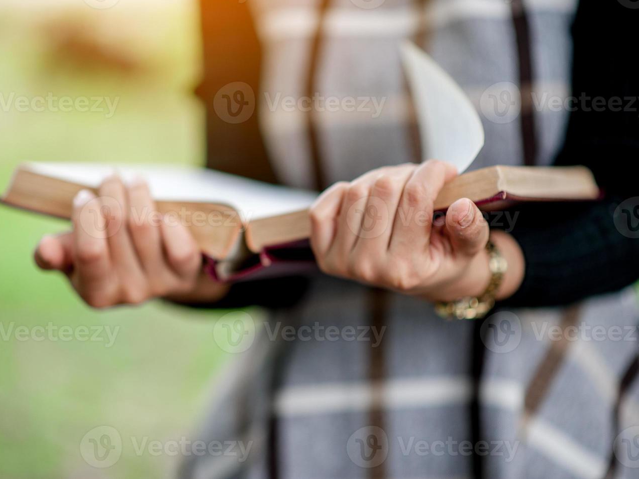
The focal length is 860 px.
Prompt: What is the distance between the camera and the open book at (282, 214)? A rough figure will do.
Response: roughly 42 cm

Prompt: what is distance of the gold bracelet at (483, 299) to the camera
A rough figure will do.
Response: roughly 46 cm

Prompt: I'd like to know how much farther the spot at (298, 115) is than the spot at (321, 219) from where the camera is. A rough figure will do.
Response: roughly 14 cm

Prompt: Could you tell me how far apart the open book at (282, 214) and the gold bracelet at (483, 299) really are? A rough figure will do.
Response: roughly 12 cm

